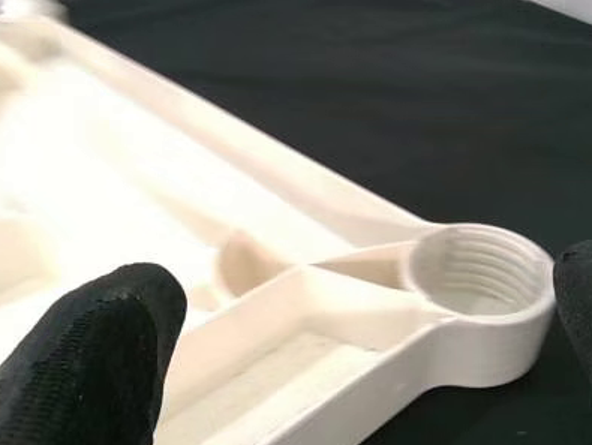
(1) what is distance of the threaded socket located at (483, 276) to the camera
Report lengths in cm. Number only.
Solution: 23.4
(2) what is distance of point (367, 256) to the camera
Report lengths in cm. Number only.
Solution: 23.2
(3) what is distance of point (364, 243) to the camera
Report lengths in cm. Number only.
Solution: 26.2
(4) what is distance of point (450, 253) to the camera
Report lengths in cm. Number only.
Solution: 23.5
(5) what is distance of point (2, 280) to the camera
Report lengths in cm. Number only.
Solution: 26.2
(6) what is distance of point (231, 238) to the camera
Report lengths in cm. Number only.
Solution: 25.8
